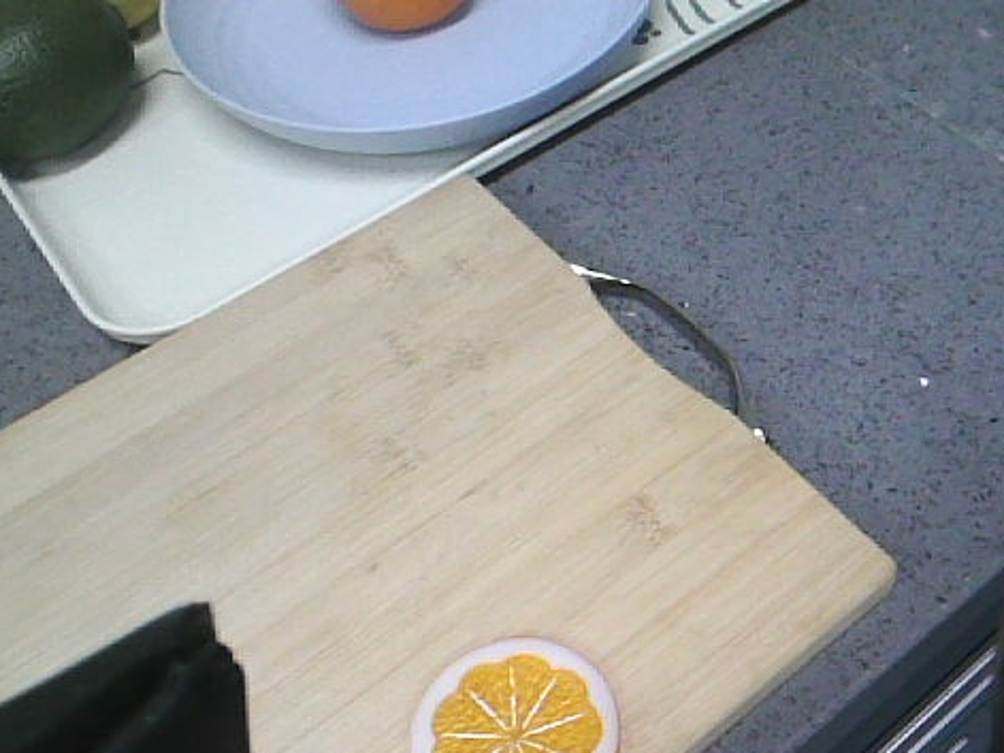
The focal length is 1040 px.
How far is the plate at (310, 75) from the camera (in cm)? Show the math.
True span: about 17.6 cm
Opposite edges: (188, 76), (602, 76)
Span in pixels = 602 - 188 = 414 px
Distance = focal length * true span / span in pixels = 1040 * 17.6 / 414 = 44.2 cm
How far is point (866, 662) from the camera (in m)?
0.32
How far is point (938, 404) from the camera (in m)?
0.37
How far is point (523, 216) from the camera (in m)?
0.43
